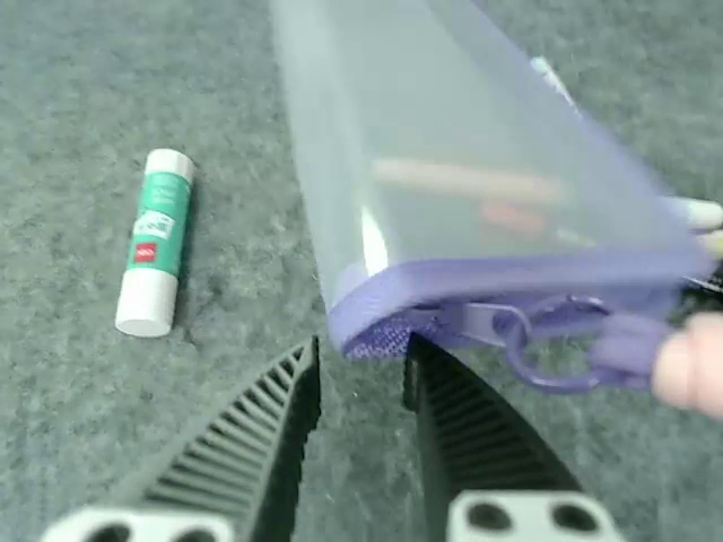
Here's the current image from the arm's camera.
Calculate the distance from the surface at (586, 398) to the surface at (231, 434). 136 millimetres
Any idea how far the surface at (85, 229) is from the surface at (210, 206)? 56 millimetres
The surface at (465, 510) is how far from the surface at (568, 442)? 121 millimetres
Depth reading at the surface at (586, 398)? 180 millimetres
depth from camera for the surface at (210, 206) 230 millimetres
What distance is the surface at (568, 442) from the camera at? 174 millimetres
Need to know the nearer one: the surface at (465, 510) or the surface at (85, 229). the surface at (465, 510)
The surface at (231, 434) and the surface at (203, 177): how much farther off is the second one? 145 millimetres
